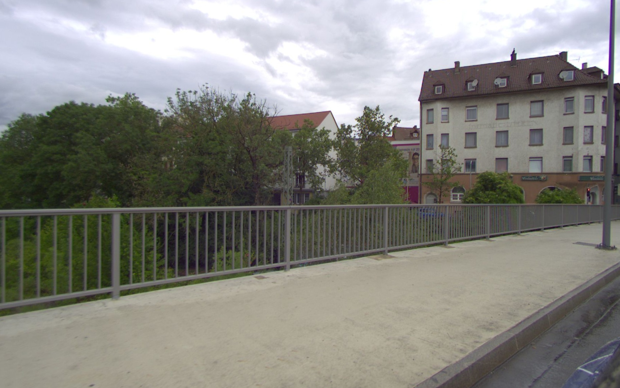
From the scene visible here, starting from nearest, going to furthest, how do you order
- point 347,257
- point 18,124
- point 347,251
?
point 347,257 → point 347,251 → point 18,124

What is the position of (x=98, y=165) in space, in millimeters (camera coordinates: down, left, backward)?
(-3039, 23459, -39235)

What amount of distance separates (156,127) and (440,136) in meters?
35.3

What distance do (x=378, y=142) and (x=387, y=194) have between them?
22624mm

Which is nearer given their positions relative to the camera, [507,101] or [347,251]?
[347,251]

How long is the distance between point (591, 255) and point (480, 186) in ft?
77.8

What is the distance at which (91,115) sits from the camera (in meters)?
45.4

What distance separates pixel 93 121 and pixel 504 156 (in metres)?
54.3

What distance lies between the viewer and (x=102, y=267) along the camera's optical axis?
2819cm

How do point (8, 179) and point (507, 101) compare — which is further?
point (8, 179)

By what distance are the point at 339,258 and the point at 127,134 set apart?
32.8 m

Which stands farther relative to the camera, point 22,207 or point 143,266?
point 22,207

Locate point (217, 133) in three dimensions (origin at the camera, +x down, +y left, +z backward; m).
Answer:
(-6.20, 9.79, -37.82)

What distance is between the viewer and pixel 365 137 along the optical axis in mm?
37652

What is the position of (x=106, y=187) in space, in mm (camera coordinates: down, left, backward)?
(-672, 23192, -40395)

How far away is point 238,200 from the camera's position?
4101cm

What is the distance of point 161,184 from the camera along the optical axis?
3151 cm

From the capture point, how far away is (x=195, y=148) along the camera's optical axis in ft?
107

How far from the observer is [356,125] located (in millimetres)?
38723

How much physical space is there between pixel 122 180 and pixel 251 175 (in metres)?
13.2

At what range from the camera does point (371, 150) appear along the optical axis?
37.4 m

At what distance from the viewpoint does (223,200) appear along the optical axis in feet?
107

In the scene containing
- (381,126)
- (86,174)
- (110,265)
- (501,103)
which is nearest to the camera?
(110,265)
